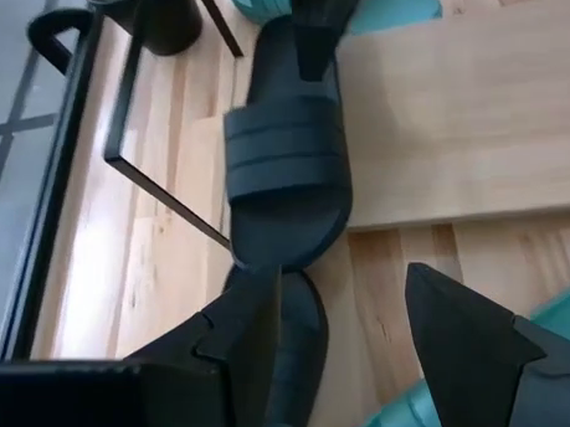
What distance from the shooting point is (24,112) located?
205.7 centimetres

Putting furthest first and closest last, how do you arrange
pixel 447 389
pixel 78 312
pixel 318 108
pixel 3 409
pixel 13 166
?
pixel 13 166 → pixel 78 312 → pixel 318 108 → pixel 447 389 → pixel 3 409

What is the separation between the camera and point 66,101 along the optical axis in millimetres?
533

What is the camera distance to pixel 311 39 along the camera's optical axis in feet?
0.791

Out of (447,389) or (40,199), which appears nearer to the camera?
(447,389)

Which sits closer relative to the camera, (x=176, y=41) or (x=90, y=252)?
(x=90, y=252)

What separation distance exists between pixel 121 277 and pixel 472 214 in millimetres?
336

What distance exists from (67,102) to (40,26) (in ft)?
0.427

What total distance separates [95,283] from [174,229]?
0.098 m

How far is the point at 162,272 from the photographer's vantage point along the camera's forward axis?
1.327 feet

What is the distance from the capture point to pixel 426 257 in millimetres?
328

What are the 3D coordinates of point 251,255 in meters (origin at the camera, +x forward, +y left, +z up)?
(0.298, 0.024, -0.030)

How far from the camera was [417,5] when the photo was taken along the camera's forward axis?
0.397 meters

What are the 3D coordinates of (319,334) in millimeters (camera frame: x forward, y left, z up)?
(307, -27, -93)

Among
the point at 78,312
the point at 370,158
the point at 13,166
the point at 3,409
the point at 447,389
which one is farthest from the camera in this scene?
the point at 13,166

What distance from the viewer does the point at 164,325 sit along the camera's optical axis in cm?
38.1

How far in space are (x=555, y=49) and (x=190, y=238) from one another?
0.369 meters

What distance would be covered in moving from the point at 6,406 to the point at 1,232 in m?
2.079

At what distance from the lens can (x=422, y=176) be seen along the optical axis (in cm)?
31.0

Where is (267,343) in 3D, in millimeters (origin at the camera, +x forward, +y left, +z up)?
(85, 4, -27)

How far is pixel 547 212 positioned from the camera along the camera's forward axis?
0.913ft

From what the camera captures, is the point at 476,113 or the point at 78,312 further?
the point at 78,312

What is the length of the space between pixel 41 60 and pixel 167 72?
6.929 feet
